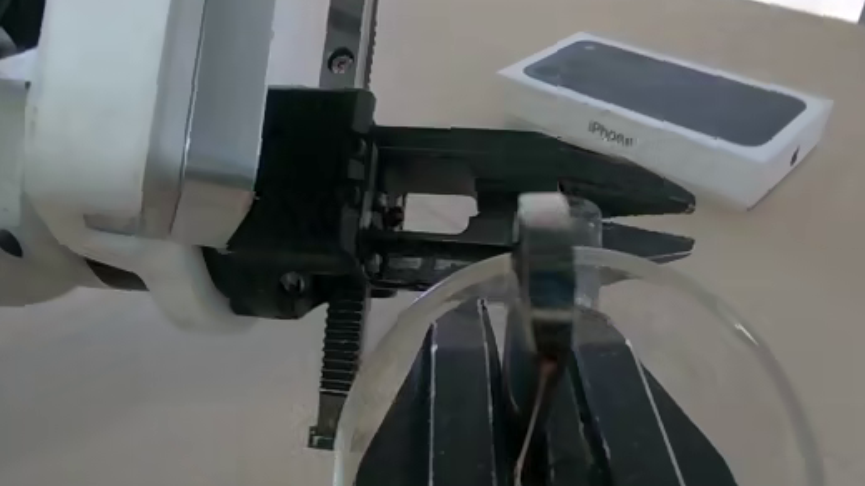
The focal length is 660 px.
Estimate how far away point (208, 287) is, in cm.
15.0
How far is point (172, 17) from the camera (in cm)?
9.3
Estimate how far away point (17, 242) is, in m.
0.142
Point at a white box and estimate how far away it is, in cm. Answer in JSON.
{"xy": [714, 130], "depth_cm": 35.3}
